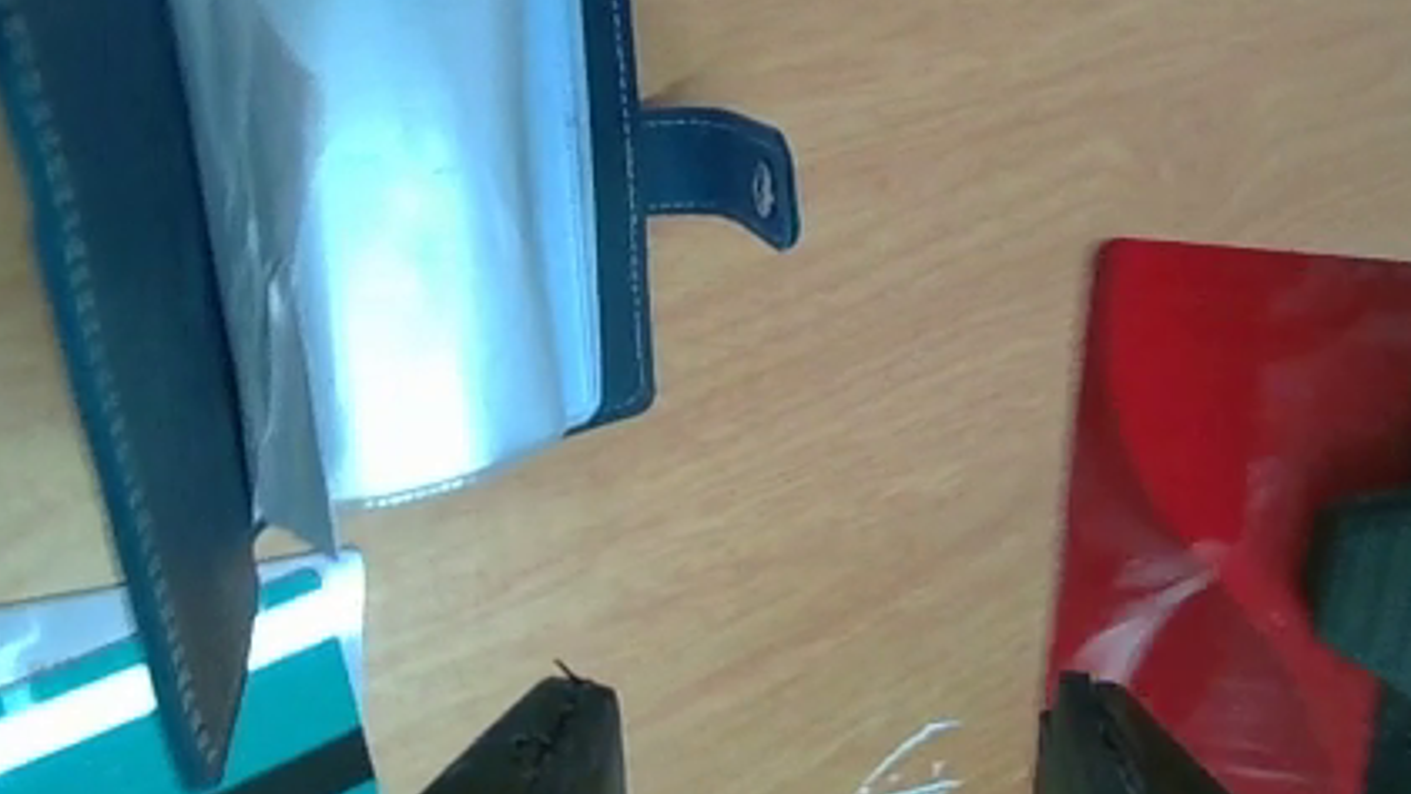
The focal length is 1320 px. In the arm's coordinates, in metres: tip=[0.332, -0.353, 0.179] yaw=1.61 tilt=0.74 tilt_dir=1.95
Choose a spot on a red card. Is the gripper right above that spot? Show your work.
Red card: at (1268, 386)
Going straight down, the gripper lands at: (226, 337)
Offset right in the picture ≈ 0.068 m
Offset up in the picture ≈ 0.012 m (as if seen from straight overhead; perspective puts the point's pixel below the landing spot)
Picture right, in the arm's axes = (cos(yaw), sin(yaw)) = (cos(1.61), sin(1.61)) = (-0.039, 0.999)
Picture up, in the arm's axes = (-sin(yaw), cos(yaw)) = (-0.999, -0.039)
Move = offset right × picture right + offset up × picture up = 0.068 × (-0.039, 0.999) + 0.012 × (-0.999, -0.039) = (-0.015, 0.067) m
New position = tip + move = (0.332, -0.353) + (-0.015, 0.067) = (0.317, -0.286) m
Distance to move = √((-0.015)² + 0.067²) = 0.069 m
Lined up (within 0.02 m)? 0.069 ≥ 0.02, so no
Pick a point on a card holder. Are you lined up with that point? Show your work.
Card holder: at (196, 380)
Going straight down, the gripper lands at: (226, 337)
Offset right in the picture ≈ -0.009 m
Offset up in the picture ≈ -0.002 m
Picture right, in the arm's axes = (cos(yaw), sin(yaw)) = (cos(1.61), sin(1.61)) = (-0.039, 0.999)
Picture up, in the arm's axes = (-sin(yaw), cos(yaw)) = (-0.999, -0.039)
Move = offset right × picture right + offset up × picture up = -0.009 × (-0.039, 0.999) + (-0.002) × (-0.999, -0.039) = (0.002, -0.009) m
New position = tip + move = (0.332, -0.353) + (0.002, -0.009) = (0.334, -0.362) m
Distance to move = √(0.002² + (-0.009)²) = 0.009 m
Lined up (within 0.02 m)? 0.009 < 0.02, so yes
